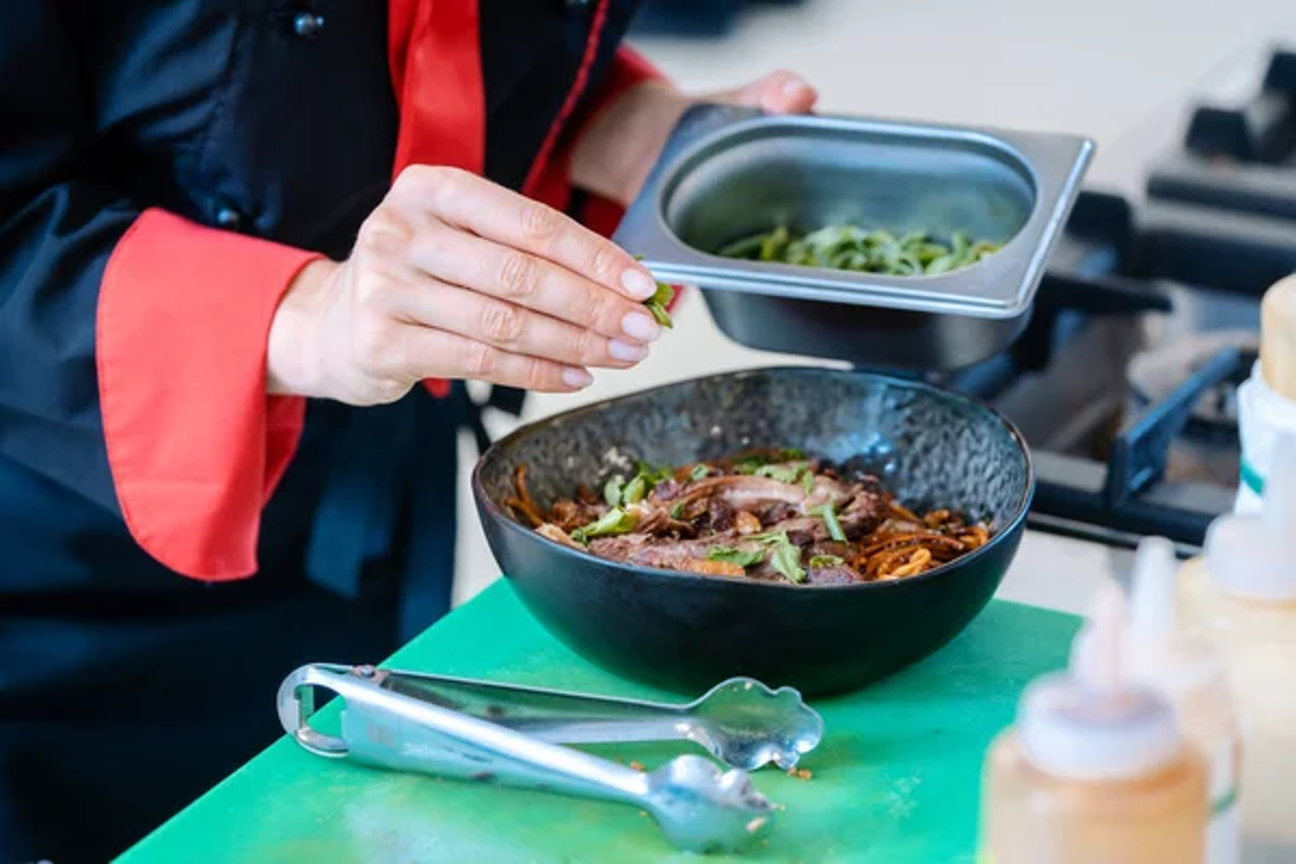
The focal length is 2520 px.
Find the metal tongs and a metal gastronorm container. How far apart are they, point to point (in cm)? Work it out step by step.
Metal tongs: pixel (556, 720), depth ≈ 89.3 cm
Metal gastronorm container: pixel (867, 193), depth ≈ 117.0 cm
Offset across the image ≈ 25.1 cm
Depth offset = 117.0 - 89.3 = 27.7 cm
Distance = √(offset across the image² + depth offset²) = √(25.1² + 27.7²) = 37.4 cm
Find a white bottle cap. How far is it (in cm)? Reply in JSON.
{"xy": [1096, 709], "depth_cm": 67.5}
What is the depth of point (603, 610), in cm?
90.4
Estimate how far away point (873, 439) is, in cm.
104.9
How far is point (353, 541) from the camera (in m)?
1.197
